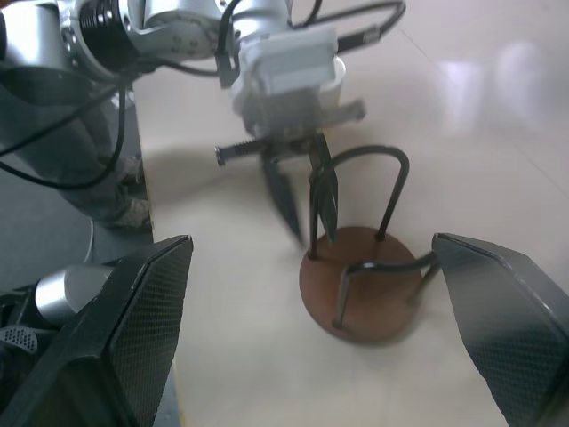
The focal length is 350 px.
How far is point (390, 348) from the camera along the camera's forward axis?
27.5 cm

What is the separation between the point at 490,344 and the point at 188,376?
0.835 feet

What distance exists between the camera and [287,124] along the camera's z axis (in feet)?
0.76

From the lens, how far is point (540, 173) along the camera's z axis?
0.36 m

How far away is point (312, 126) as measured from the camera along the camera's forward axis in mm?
237

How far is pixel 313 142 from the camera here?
0.25 metres

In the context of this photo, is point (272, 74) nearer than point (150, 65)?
Yes

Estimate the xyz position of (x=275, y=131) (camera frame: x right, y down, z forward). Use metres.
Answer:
(-0.003, -0.055, 0.235)

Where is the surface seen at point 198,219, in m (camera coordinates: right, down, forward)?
(-0.081, 0.006, 0.353)

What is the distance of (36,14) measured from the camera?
0.896 ft

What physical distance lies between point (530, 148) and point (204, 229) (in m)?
0.36

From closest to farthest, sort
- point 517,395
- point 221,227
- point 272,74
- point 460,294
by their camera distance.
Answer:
point 517,395 → point 460,294 → point 272,74 → point 221,227

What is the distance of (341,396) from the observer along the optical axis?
0.26 m

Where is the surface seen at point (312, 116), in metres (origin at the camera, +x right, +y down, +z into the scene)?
(0.022, -0.064, 0.232)

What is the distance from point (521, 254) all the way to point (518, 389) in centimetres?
2.8

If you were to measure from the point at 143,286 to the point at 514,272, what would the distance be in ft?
0.24

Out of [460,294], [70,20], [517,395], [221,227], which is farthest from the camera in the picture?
[221,227]

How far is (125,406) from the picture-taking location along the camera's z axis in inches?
2.41

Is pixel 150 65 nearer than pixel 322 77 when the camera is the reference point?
No

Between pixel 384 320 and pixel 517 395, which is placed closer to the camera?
pixel 517 395

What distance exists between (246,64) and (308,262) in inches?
7.38

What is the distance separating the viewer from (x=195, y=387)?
272mm
